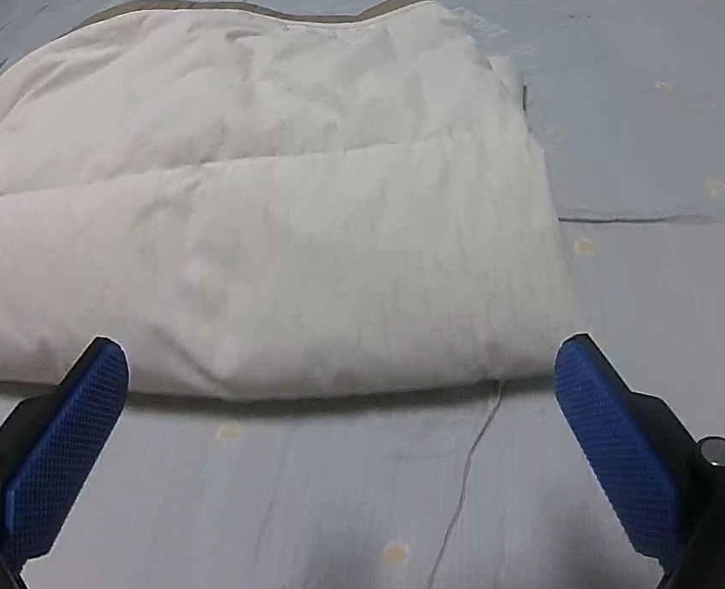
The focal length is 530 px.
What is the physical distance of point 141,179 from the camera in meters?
0.26

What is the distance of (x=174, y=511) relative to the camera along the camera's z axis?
257 mm

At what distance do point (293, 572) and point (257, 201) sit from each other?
0.18m

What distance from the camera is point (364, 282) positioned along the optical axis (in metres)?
0.24

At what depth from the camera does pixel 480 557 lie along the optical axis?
0.723ft

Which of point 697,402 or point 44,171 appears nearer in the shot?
point 697,402

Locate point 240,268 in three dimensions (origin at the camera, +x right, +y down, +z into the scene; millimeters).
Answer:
(-58, -12, 244)

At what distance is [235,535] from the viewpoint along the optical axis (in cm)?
24.6

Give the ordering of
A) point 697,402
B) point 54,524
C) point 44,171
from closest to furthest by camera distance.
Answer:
1. point 54,524
2. point 697,402
3. point 44,171

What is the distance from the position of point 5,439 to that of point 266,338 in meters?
0.17

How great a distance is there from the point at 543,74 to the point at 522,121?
0.496 ft

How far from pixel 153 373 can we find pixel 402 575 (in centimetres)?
16.0

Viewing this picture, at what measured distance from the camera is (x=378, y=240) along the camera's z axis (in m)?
0.24

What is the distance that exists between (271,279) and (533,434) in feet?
0.48

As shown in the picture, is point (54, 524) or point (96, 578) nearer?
point (54, 524)

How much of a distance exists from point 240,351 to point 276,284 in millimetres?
37

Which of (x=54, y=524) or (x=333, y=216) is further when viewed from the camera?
(x=333, y=216)

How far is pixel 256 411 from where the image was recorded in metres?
0.28

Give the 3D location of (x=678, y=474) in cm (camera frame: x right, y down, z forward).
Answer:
(5.0, 3.1, 7.0)

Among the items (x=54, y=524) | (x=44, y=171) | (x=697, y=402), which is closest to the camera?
(x=54, y=524)

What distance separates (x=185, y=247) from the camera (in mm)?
246

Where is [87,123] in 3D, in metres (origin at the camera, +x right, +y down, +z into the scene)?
(-0.169, -0.098, 0.276)

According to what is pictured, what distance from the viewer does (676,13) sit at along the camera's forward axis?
0.38 meters
